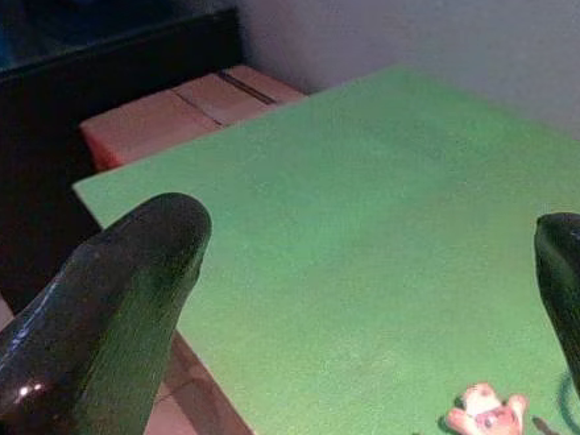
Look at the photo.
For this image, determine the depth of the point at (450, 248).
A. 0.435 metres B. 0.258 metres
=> A. 0.435 metres
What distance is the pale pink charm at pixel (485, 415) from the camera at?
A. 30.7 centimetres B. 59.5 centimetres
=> A. 30.7 centimetres
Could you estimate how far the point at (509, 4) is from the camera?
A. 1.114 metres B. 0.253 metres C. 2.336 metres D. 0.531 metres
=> D. 0.531 metres
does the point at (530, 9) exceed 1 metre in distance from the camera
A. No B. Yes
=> A. No
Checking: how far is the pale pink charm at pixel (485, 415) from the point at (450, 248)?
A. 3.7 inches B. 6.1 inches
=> B. 6.1 inches
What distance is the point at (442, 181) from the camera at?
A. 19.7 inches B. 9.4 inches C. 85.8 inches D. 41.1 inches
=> A. 19.7 inches
